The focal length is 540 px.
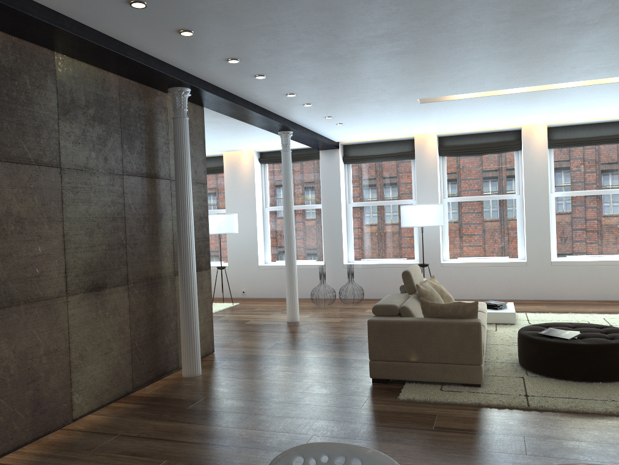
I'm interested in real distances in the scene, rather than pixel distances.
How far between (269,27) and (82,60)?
1590mm

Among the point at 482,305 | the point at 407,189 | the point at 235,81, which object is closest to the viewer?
the point at 235,81

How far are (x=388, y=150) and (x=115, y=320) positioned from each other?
22.5 ft

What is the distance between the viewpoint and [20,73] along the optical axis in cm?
391

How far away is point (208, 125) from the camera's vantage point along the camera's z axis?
805 centimetres

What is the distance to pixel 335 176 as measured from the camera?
34.3ft

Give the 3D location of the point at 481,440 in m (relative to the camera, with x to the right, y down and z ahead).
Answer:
(1.15, 1.39, 3.61)

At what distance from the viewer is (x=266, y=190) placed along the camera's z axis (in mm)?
11306

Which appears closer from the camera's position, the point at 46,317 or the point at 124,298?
the point at 46,317

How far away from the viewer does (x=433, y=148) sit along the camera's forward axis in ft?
32.3

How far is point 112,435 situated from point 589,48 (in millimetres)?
5221

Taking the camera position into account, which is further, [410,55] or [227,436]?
[410,55]

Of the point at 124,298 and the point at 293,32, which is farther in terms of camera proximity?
the point at 124,298

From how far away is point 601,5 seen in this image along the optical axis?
3965 millimetres

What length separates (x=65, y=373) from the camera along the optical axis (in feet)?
13.8

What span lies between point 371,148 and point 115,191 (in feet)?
21.3

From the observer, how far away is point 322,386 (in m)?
4.96

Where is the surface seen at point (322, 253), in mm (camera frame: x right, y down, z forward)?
(259, 425, 10927)

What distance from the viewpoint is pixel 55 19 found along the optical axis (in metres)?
3.67

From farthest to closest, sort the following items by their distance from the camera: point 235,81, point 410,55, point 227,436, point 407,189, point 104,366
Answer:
point 407,189, point 235,81, point 410,55, point 104,366, point 227,436

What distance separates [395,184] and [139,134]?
618 centimetres

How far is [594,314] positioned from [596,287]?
1.45m

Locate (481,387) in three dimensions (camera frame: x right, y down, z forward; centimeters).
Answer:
(148, 134, 468)
